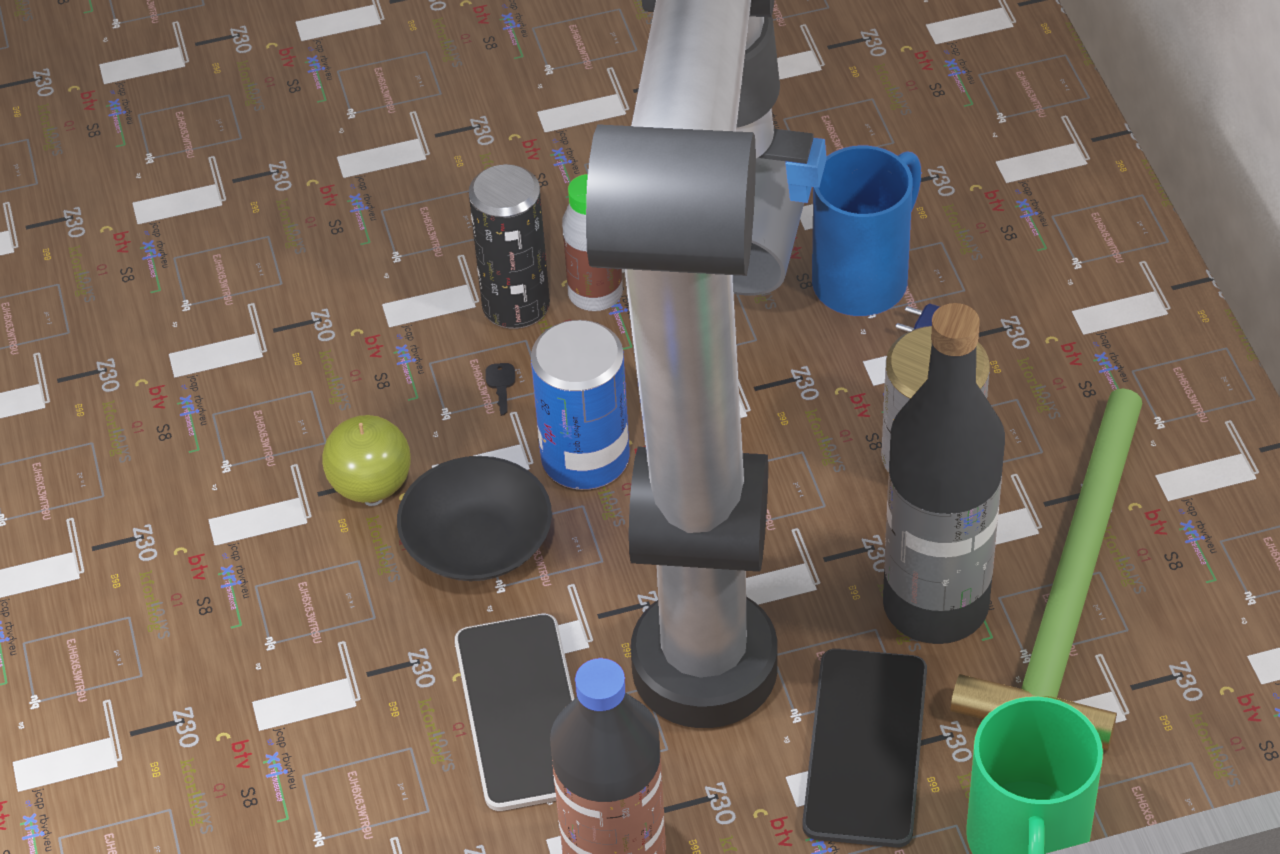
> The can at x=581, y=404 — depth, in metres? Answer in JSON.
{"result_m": 2.09}
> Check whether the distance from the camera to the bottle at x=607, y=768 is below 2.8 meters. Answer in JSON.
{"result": true}
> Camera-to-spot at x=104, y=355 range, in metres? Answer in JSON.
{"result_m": 2.28}
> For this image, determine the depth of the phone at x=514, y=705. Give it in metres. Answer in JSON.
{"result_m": 2.05}
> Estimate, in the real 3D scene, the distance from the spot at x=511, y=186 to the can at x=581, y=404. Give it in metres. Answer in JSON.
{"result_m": 0.20}
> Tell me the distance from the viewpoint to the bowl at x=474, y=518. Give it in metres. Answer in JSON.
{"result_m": 2.16}
